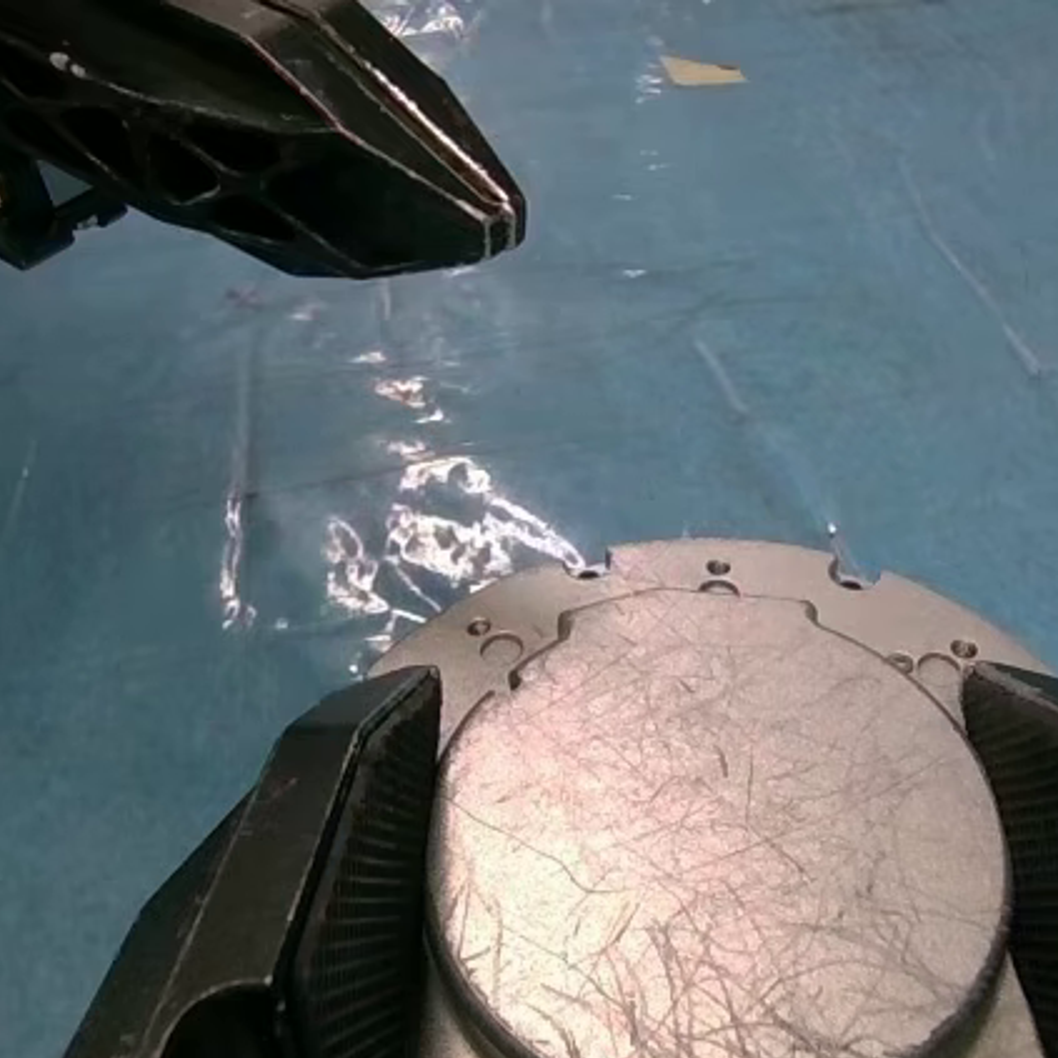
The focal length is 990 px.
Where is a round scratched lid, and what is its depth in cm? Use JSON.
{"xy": [719, 886], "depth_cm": 8.4}
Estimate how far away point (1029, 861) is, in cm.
8.6
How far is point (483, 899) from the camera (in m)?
0.084
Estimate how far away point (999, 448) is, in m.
0.203
